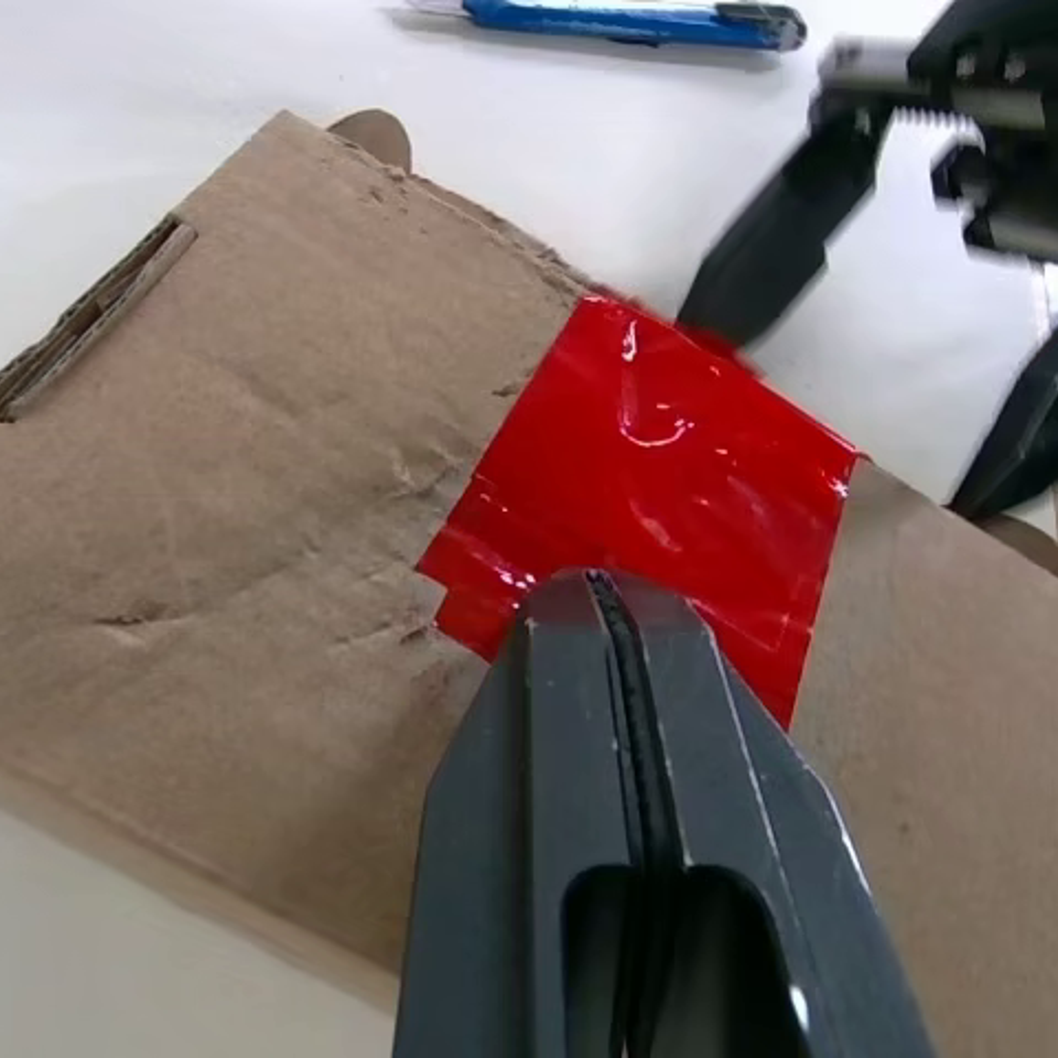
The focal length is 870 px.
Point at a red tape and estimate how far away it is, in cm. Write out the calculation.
Location: (644, 457)
Endpoints: (482, 462), (832, 549)
Apparent size = √((832 − 482)² + (549 − 462)²) = 361 px
Actual size ≈ 5.1 cm
Distance = focal length × actual size / apparent size = 870 × 5.1 / 361 = 12.3 cm
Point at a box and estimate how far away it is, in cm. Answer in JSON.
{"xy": [128, 600], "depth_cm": 8.9}
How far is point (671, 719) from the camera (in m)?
0.066
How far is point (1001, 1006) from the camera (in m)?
0.102
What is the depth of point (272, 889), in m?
0.081
